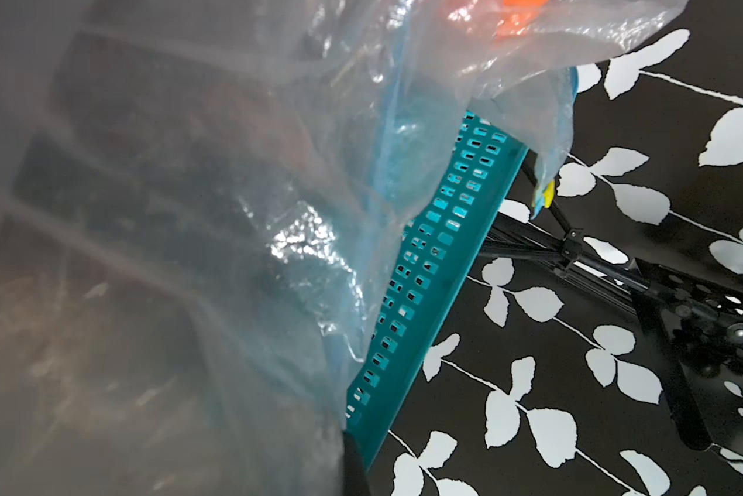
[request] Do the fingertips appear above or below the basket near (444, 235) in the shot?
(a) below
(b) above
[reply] (a)
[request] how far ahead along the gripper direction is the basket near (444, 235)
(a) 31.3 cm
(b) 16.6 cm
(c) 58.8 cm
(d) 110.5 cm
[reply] (b)
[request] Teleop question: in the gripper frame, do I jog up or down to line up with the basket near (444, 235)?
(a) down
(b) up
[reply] (a)
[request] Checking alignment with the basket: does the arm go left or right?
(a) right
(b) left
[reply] (a)
